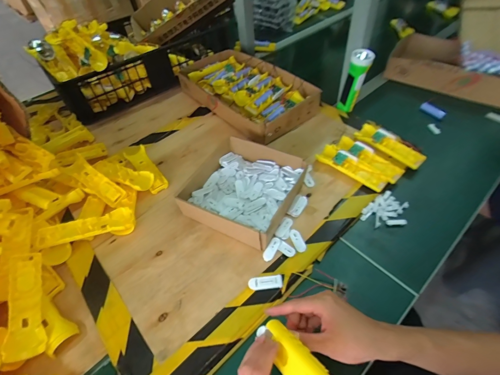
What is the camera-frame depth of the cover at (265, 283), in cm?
48.5
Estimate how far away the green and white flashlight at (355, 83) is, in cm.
73.3
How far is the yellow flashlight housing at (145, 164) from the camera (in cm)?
67.4
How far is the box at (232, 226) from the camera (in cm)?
58.3
